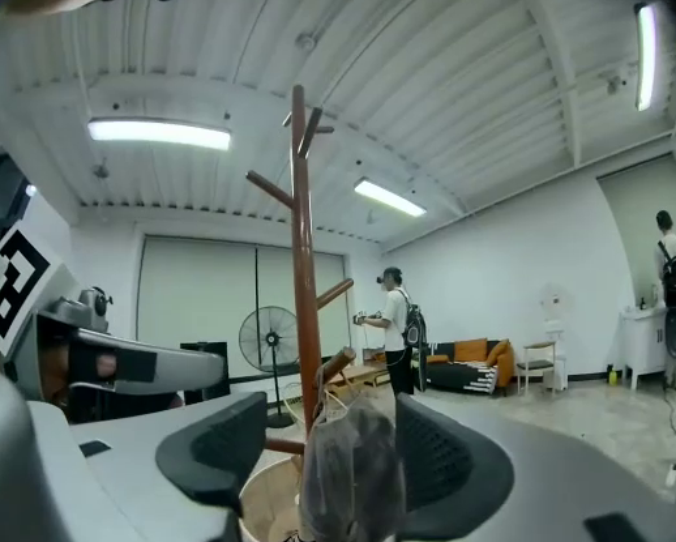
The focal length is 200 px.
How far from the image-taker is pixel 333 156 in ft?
8.499

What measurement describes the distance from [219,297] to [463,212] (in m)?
5.152

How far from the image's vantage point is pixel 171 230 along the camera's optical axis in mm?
2849

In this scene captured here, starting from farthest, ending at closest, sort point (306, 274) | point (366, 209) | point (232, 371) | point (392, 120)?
point (366, 209) → point (232, 371) → point (392, 120) → point (306, 274)

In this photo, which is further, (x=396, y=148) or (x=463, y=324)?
(x=463, y=324)

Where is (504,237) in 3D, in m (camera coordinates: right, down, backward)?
(3.140, -0.724, -3.190)

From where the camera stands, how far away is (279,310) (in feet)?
9.823

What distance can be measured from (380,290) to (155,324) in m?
5.087

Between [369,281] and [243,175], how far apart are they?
3771 millimetres

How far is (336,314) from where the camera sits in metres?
4.686

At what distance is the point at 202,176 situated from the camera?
248.3cm

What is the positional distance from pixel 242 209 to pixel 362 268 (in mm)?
3145

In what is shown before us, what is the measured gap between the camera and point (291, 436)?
203.7 centimetres

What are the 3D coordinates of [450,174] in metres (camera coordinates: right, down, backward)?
(1.905, -1.668, -3.034)

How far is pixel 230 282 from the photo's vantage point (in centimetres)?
349.9

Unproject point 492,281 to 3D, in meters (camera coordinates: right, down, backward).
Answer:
(2.981, 0.122, -3.319)

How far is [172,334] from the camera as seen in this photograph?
8.616 ft

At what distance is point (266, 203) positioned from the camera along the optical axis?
3.417m

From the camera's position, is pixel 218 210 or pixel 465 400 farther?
pixel 218 210

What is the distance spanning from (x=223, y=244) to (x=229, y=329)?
1671mm

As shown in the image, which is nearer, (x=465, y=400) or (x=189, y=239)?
(x=465, y=400)

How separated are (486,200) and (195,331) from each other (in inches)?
235.73

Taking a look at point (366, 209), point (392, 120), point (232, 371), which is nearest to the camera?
point (392, 120)
